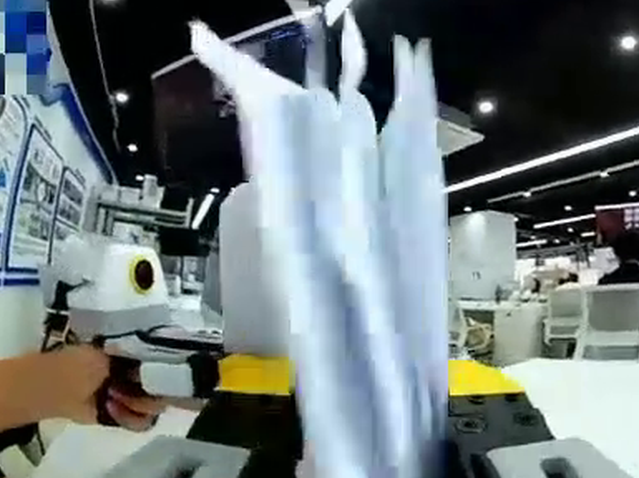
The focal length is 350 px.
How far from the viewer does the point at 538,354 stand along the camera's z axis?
9.937ft

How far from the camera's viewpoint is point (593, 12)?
167.1 cm

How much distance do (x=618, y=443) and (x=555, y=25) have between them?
3017mm

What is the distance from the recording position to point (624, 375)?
536 mm

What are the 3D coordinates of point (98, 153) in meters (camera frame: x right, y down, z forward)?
(-3.074, -1.060, 3.994)

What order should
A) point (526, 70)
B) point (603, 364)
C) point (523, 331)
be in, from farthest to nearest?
point (523, 331), point (526, 70), point (603, 364)

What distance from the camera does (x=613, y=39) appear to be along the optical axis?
1846mm

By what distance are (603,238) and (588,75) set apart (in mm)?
1699

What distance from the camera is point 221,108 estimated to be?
80.9 cm

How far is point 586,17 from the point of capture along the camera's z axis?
174.6cm

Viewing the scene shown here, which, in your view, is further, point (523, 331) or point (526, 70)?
point (523, 331)

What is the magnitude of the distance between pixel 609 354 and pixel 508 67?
8.545ft

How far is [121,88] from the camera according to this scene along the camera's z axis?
3.26 meters

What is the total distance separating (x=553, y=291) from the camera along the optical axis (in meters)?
2.96

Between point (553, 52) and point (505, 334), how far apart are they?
9.293ft

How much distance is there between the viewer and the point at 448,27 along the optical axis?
2267 millimetres

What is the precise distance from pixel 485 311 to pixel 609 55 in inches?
119.09

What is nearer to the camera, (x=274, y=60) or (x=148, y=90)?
(x=274, y=60)

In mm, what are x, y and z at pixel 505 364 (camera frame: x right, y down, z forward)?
(1884, 1370, 3118)

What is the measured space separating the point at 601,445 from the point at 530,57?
10.530 ft

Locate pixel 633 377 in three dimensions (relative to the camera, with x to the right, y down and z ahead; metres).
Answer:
(0.693, 0.351, 0.509)

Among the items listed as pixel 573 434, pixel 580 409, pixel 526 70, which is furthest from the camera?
pixel 526 70
